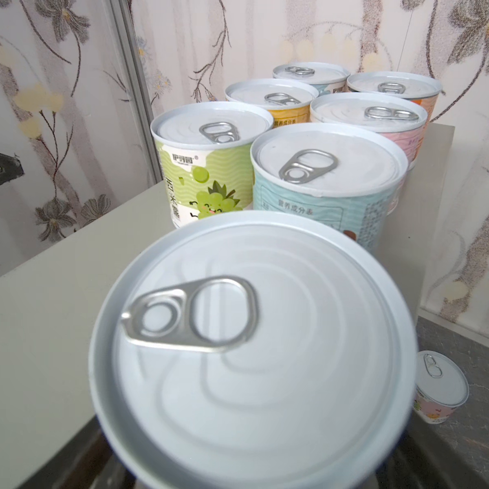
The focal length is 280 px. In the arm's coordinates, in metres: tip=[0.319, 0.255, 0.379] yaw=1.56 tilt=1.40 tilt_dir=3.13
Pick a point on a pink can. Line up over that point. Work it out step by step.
Pink can: at (439, 387)
Spot straight below the gripper: (251, 392)
Gap right in the image ~ 0.257 m
Gap up in the image ~ 0.144 m
Image right, in the arm's axes = (cos(yaw), sin(yaw)) = (cos(1.56), sin(1.56)) = (0.011, 1.000)
Image up, in the arm's axes = (-sin(yaw), cos(yaw)) = (-1.000, 0.011)
Move = gap right * image right + gap up * image up = 0.257 * (0.011, 1.000) + 0.144 * (-1.000, 0.011) = (-0.141, 0.259) m
Goal = tip + move = (0.319, 0.255) + (-0.141, 0.259) = (0.178, 0.514) m
Distance to move = sqrt((-0.141)**2 + 0.259**2) = 0.295 m
Lined up to begin with (within 0.02 m)? 0.295 >= 0.02, so no
